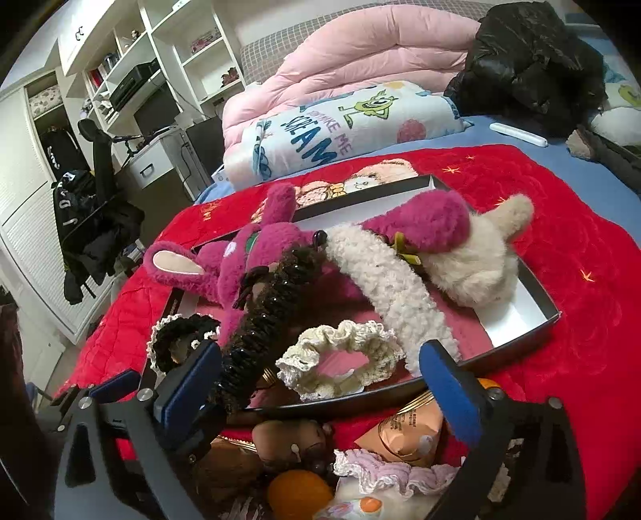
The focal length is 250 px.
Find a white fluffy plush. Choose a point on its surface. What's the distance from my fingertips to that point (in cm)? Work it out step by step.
Where the fingertips would meet: at (321, 339), depth ≈ 12.9 cm
White fluffy plush: at (388, 282), depth ≈ 13.3 cm
Forward = object depth − fingertip depth = 13.3 − 12.9 = 0.4 cm
Right of the fingertips ≈ 3.7 cm
Down from the fingertips ≈ -3.0 cm
Distance = √(forward² + right² + down²) = √(0.4² + 3.7² + (-3.0)²) = 4.8 cm
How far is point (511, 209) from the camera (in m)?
0.124
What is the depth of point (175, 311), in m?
0.231
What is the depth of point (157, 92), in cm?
99.8
